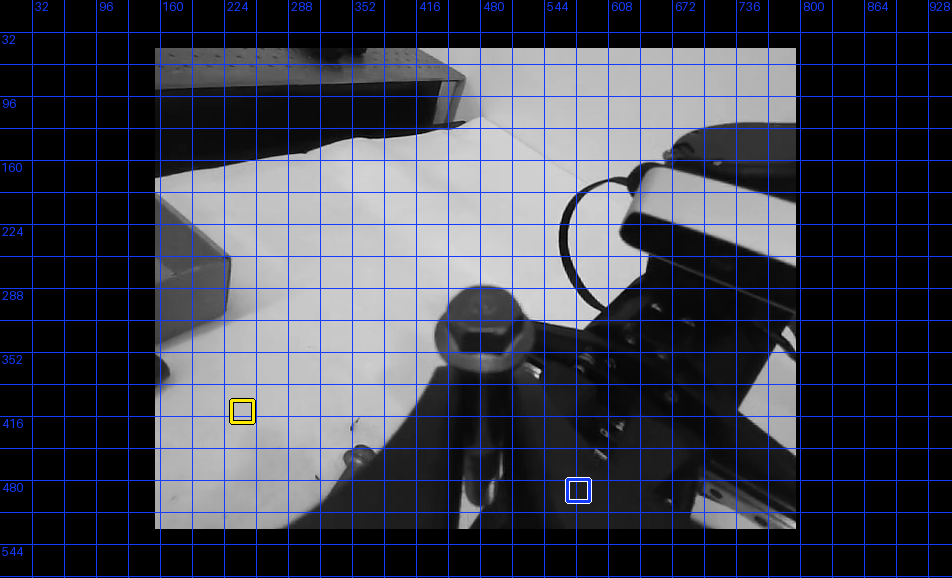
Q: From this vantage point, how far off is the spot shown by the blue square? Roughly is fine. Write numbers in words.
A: seven centimetres
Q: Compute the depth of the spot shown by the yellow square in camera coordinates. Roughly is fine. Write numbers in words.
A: thirty centimetres
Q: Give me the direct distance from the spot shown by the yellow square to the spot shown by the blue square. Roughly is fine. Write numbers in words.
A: twenty-eight centimetres
